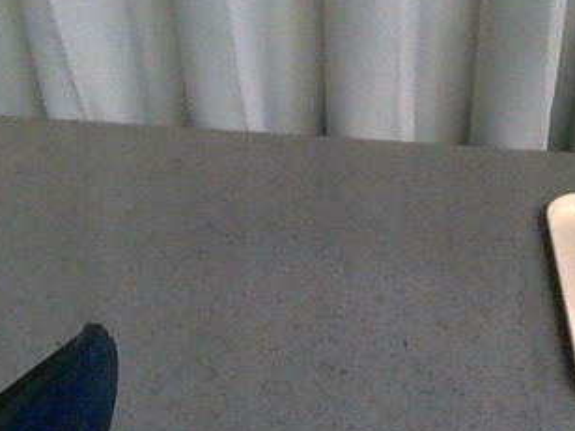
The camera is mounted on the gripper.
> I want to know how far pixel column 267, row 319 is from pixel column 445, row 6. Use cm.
32.4 centimetres
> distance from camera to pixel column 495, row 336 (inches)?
Somewhere near 18.2 inches.
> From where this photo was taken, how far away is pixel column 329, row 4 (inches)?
I'd estimate 25.1 inches.
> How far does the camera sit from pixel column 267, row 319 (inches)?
I'd estimate 19.1 inches.
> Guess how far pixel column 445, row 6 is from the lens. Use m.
It's 0.631 metres away.
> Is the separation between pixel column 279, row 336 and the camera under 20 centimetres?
no
